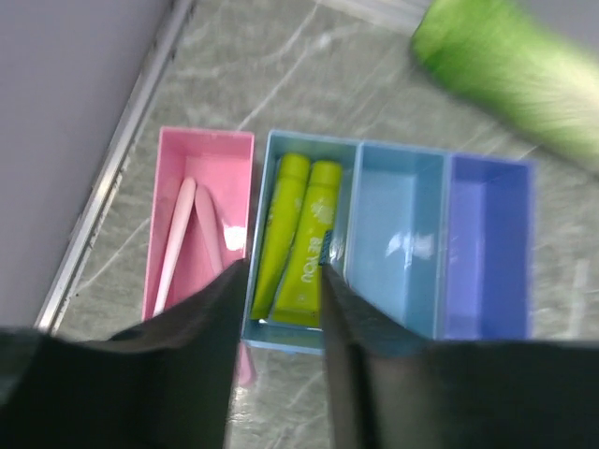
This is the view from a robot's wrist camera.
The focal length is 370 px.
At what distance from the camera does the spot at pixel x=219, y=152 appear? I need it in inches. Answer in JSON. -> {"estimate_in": 13.3}
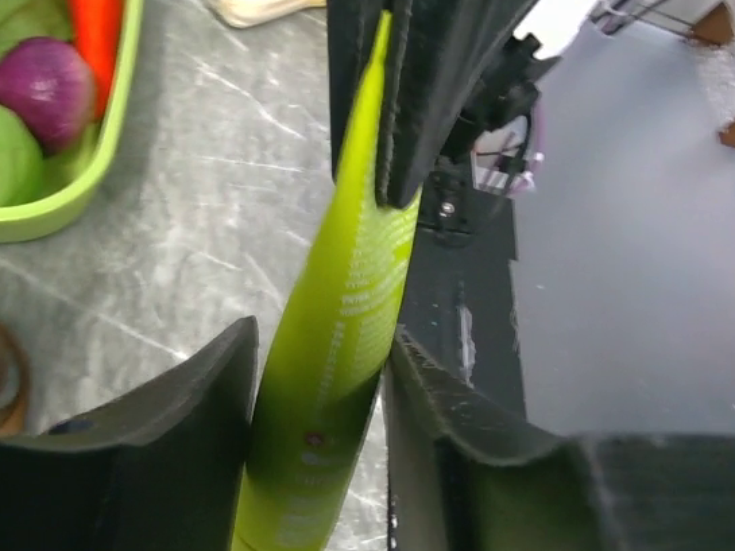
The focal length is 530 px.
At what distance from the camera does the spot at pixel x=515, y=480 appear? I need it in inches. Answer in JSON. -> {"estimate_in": 1.6}
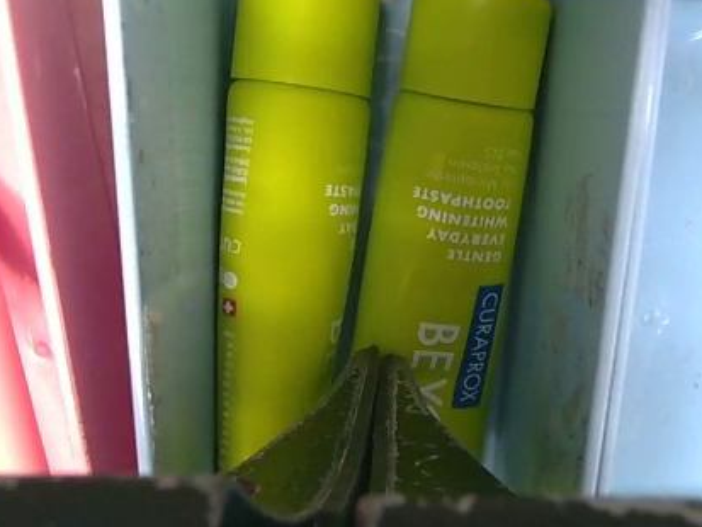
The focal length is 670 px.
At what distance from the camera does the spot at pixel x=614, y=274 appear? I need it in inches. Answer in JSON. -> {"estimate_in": 3.7}
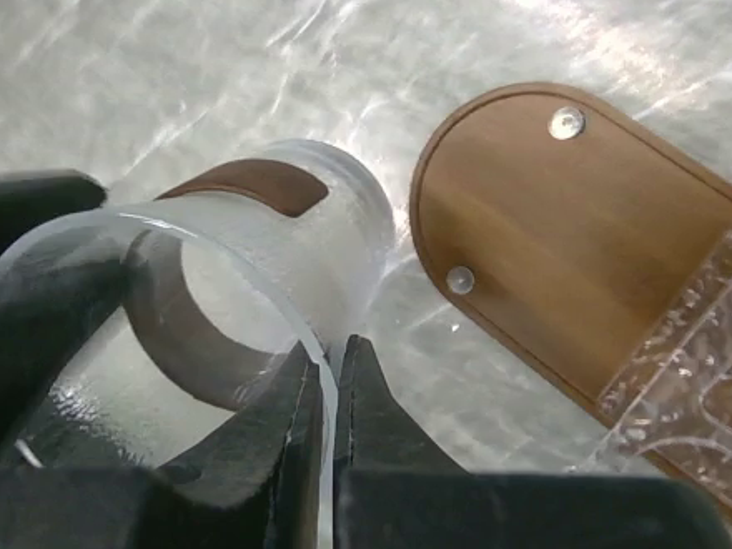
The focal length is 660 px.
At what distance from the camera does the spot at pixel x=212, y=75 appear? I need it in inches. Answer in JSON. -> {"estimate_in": 13.8}
